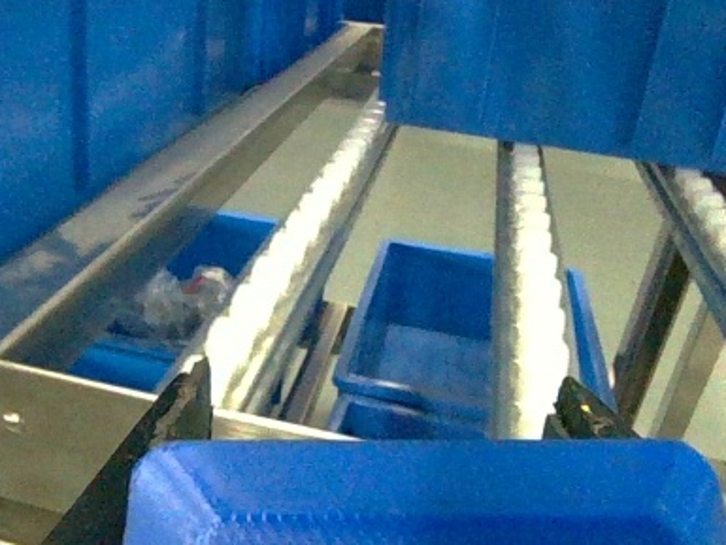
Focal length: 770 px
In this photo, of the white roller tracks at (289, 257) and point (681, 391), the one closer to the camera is the white roller tracks at (289, 257).
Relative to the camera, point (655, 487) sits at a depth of 6.4 cm.
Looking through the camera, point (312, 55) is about 87.8 cm away.
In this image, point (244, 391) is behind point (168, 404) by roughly 22.6 cm.
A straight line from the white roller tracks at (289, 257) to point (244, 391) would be 12.9 cm long.
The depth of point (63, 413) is 28.8 cm.
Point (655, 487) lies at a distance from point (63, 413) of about 26.5 cm.
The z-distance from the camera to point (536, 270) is 46.9 cm.
